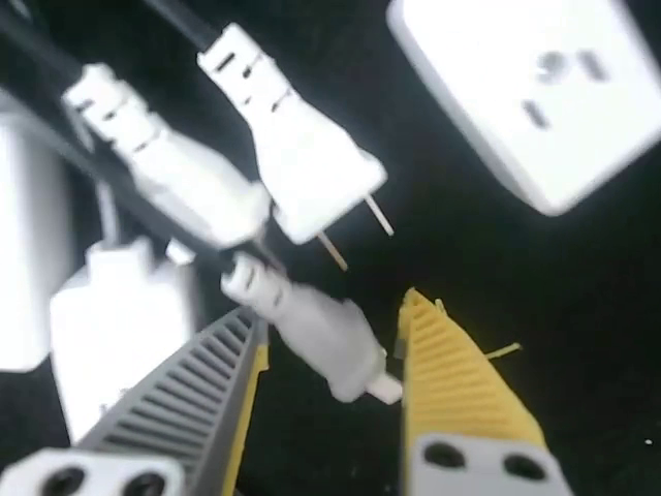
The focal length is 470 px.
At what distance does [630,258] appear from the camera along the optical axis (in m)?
0.116

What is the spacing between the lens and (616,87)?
80 mm

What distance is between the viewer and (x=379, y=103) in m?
0.098

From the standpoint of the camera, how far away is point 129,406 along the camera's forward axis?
0.086 meters

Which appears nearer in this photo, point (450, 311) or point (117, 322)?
point (117, 322)

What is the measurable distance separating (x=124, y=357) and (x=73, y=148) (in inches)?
1.71

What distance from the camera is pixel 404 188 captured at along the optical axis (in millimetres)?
106

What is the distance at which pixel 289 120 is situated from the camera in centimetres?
8.6

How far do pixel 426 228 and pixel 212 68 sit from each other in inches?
2.30

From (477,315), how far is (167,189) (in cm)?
8.2

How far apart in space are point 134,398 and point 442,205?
76 millimetres

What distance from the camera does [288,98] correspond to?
8.5 cm

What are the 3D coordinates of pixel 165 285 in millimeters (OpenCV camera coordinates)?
(-31, 9, 95)

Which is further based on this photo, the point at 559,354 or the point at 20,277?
the point at 559,354

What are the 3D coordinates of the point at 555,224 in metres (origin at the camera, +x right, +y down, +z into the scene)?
(0.056, -0.004, 0.111)

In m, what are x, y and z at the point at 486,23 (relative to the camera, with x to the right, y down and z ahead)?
(0.028, -0.036, 0.077)

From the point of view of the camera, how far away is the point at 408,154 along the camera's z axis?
4.04 inches

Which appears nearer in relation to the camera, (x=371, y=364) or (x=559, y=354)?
(x=371, y=364)

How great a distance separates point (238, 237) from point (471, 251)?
57mm

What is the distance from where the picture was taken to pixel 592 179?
3.41 inches

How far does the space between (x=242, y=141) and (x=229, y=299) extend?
3.7cm
